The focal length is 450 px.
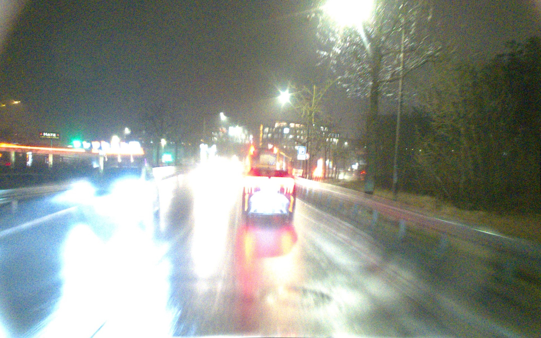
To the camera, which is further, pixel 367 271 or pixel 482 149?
pixel 482 149

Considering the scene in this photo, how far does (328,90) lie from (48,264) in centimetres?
2043

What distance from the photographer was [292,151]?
34575mm

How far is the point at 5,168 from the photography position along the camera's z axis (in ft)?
72.3

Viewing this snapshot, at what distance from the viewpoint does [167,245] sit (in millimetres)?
8992

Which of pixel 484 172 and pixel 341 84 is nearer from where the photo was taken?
pixel 341 84

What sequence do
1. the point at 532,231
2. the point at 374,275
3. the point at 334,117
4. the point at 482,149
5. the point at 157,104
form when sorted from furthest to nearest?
the point at 157,104
the point at 334,117
the point at 482,149
the point at 532,231
the point at 374,275

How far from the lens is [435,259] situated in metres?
7.67

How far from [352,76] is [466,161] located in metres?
8.80

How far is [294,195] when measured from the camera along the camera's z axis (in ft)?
44.4

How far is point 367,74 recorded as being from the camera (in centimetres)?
1383

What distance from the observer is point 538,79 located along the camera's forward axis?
88.2 feet

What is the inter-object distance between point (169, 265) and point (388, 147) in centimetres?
2931

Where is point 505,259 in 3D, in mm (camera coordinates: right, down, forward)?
(2747, 1056, 5408)

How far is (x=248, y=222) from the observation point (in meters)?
13.4

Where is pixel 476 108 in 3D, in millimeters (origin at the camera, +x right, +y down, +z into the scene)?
(8454, -2293, 19101)

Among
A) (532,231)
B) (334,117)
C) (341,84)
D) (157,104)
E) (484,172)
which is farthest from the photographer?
(157,104)

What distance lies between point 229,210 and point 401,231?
547 centimetres

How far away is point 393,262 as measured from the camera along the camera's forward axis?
7.62 meters

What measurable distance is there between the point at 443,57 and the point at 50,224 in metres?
11.9

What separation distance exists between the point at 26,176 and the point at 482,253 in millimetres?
20958

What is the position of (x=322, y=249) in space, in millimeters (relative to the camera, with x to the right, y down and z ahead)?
(920, 1538, 8834)

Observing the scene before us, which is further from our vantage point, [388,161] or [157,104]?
[157,104]
